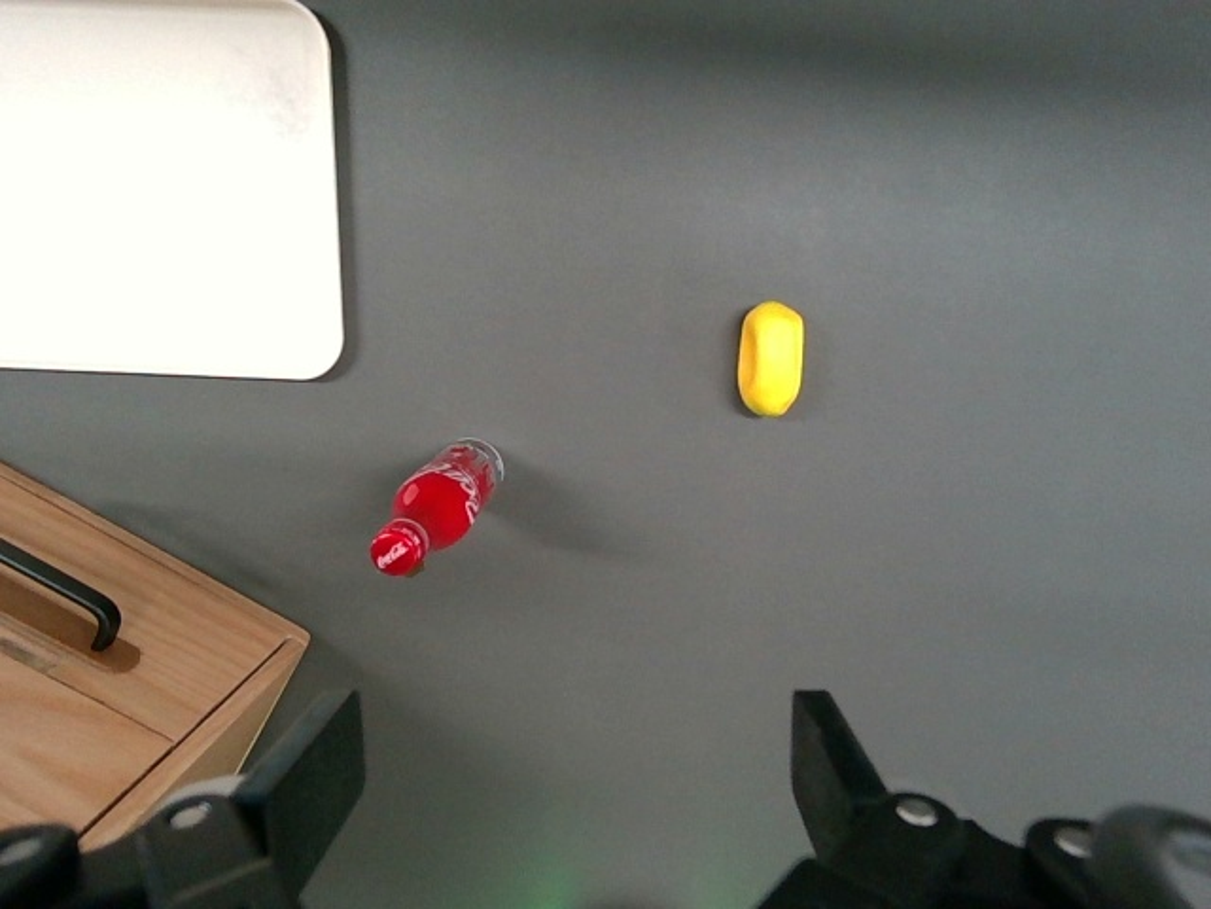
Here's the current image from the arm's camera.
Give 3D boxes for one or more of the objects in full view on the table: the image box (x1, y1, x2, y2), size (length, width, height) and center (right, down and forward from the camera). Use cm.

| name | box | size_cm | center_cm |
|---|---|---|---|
| red soda bottle | [369, 439, 503, 576] | [4.7, 4.4, 18.4] | [-10.6, 2.5, 49.5] |
| yellow plastic object | [738, 301, 806, 417] | [7.8, 4.1, 4.8] | [12.0, -7.0, 53.4] |

